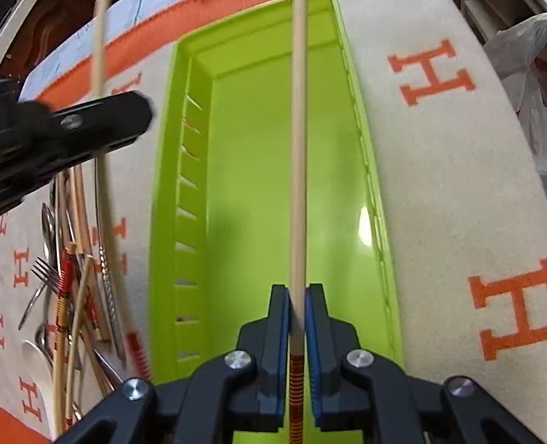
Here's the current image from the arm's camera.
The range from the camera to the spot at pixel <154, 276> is 16.1 cm.
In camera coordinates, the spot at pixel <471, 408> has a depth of 5.4 cm.
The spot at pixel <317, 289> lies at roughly 11.4 cm from the camera.
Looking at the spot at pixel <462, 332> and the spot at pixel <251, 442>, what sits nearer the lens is the spot at pixel <462, 332>.
